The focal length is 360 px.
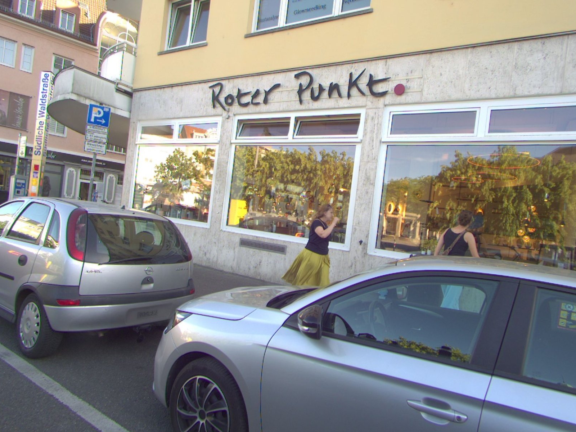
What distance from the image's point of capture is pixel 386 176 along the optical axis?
257 inches

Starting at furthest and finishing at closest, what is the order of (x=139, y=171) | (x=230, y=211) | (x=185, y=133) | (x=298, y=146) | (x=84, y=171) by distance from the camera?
(x=84, y=171)
(x=185, y=133)
(x=139, y=171)
(x=230, y=211)
(x=298, y=146)

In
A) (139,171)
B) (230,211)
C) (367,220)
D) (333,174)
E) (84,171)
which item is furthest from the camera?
(84,171)

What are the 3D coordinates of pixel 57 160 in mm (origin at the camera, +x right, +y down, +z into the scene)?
(-15199, -3523, 24344)

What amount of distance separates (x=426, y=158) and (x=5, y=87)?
25.2 m

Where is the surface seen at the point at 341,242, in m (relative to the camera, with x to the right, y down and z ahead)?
(1.10, 0.53, 7.21)

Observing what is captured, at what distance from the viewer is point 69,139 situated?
24.8 m

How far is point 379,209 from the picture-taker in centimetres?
632

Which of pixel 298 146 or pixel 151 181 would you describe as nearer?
pixel 298 146

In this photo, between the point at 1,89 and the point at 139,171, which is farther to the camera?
the point at 1,89

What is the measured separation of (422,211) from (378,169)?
17.9 ft

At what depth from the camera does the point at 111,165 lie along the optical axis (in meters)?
26.2

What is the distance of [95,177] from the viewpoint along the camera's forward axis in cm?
2616

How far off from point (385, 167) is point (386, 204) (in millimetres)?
692

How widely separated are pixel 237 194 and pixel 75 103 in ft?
16.7

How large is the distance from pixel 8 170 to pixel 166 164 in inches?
965

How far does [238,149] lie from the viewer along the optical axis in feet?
27.8

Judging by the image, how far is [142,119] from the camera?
10227mm

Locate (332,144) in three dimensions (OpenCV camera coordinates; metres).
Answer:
(0.88, -1.34, 6.92)

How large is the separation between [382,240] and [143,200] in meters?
7.24

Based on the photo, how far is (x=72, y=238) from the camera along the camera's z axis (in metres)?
3.33

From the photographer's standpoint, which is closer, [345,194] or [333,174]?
[333,174]

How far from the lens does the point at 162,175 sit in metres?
11.2
